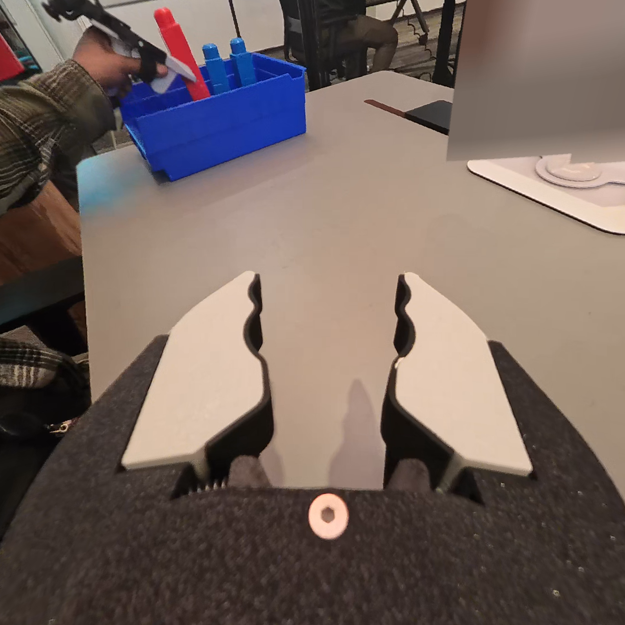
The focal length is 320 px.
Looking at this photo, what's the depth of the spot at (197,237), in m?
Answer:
Approx. 0.420 m
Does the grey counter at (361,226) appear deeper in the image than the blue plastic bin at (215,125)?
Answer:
No
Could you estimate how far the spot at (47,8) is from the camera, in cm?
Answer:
Approx. 42.7 cm
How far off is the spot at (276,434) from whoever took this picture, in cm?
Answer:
Approx. 24.3 cm
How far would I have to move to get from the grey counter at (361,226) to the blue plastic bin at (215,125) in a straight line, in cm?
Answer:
Approx. 31.0 cm
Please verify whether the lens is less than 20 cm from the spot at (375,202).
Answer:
No
